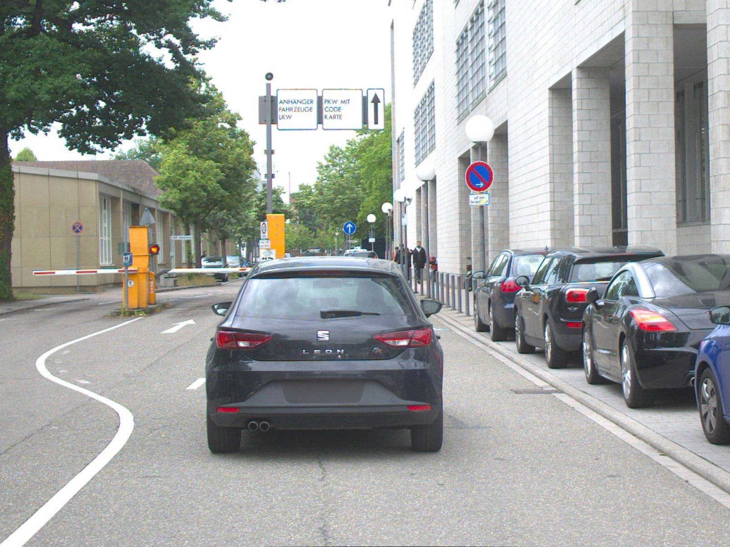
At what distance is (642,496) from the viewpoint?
9.64m

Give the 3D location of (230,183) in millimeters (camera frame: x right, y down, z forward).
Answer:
(-6654, -4452, 77391)

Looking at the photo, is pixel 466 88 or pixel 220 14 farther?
pixel 466 88

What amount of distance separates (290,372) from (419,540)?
2.64m

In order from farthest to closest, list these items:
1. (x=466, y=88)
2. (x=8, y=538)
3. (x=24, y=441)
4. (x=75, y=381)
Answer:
(x=466, y=88)
(x=75, y=381)
(x=24, y=441)
(x=8, y=538)

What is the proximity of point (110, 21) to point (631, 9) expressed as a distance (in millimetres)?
31874

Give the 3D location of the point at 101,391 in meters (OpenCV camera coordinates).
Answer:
(-2.82, 1.25, 16.77)

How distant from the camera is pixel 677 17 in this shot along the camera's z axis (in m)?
24.2

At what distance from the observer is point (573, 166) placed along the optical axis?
33.6m

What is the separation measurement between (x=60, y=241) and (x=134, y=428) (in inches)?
2155

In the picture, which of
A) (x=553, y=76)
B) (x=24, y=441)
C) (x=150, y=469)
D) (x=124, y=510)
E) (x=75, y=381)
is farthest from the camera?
(x=553, y=76)

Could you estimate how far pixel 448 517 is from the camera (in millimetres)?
8886

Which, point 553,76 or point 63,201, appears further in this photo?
point 63,201

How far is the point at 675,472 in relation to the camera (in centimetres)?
1080

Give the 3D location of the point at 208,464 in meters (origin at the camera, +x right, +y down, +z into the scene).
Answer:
(-1.11, 1.35, 11.12)

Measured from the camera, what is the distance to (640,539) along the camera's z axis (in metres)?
8.22

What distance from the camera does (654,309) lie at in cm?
1386

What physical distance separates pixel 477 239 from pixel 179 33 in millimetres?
12924

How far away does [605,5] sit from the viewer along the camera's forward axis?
2778 centimetres

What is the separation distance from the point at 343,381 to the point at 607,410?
189 inches

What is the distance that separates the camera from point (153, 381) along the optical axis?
1808cm

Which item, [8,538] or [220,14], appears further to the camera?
[220,14]

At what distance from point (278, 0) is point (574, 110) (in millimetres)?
18925
